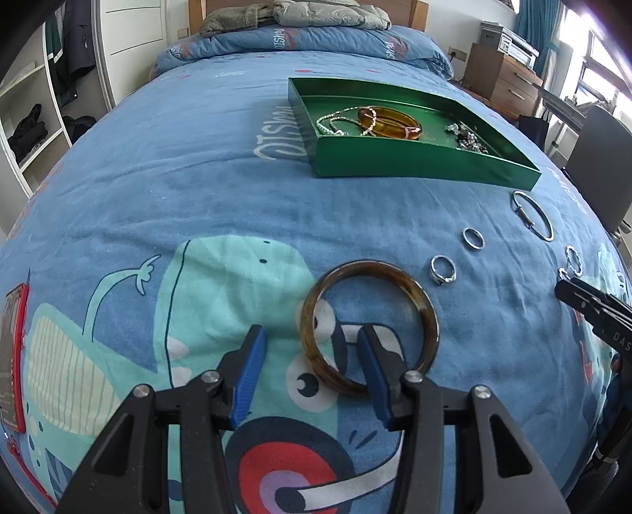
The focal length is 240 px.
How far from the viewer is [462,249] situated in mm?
149

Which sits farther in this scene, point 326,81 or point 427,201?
point 326,81

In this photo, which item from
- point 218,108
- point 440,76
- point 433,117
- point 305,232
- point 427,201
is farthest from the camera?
point 440,76

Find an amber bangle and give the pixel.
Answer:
(389, 122)

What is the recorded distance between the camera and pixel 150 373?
0.100 m

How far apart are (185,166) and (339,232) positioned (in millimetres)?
152

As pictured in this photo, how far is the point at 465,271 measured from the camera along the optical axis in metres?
0.140

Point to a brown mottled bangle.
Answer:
(429, 324)

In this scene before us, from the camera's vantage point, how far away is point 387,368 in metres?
0.081

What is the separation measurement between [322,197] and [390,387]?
0.429 feet

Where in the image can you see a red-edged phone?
(12, 356)

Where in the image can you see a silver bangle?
(531, 213)

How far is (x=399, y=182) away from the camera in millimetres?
180

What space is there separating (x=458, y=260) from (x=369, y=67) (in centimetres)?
75.9

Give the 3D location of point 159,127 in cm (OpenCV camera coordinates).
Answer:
(-21.7, -19.7, 25.0)

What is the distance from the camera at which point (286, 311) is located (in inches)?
4.79

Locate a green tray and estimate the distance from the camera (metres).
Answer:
(415,166), 0.176 metres

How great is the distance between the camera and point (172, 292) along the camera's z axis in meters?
0.123

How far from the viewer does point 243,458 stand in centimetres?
8.6

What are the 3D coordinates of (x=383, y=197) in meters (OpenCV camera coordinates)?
(0.052, -0.051, 0.169)

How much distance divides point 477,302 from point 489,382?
5.3 cm

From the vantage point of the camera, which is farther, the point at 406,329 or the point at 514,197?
the point at 514,197
